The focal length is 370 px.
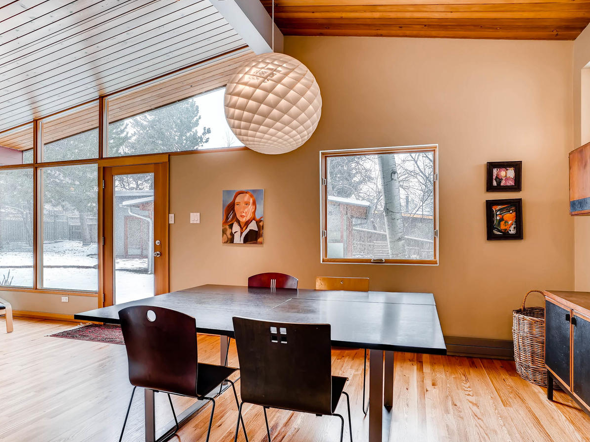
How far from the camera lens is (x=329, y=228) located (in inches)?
156

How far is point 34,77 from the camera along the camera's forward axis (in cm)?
413

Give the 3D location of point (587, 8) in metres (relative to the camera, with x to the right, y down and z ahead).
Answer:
(2.33, -1.69, 2.98)

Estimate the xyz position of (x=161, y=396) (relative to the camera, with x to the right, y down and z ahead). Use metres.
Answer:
(-0.96, 1.26, 2.62)

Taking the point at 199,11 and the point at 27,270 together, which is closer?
the point at 199,11

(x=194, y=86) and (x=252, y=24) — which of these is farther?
(x=194, y=86)

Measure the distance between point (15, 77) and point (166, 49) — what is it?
1720 millimetres

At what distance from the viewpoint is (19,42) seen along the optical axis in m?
3.48

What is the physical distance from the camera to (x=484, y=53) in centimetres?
357

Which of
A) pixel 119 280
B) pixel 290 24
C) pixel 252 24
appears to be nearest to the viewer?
pixel 252 24

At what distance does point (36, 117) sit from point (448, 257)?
5.53 meters

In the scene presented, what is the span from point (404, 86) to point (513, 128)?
43.0 inches

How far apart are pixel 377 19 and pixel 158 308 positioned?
3291 millimetres

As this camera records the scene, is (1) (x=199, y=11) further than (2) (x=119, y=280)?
No

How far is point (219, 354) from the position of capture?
3548 millimetres

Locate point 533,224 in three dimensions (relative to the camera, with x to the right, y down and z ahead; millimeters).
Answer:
(2191, 37, 3408)

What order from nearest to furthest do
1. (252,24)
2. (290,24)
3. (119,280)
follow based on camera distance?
(252,24), (290,24), (119,280)

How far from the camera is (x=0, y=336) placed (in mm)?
4071

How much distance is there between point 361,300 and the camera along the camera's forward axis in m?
2.32

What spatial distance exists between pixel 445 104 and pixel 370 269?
1.78m

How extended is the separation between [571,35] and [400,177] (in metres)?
1.89

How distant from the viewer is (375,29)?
12.2 ft

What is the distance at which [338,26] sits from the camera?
12.4ft
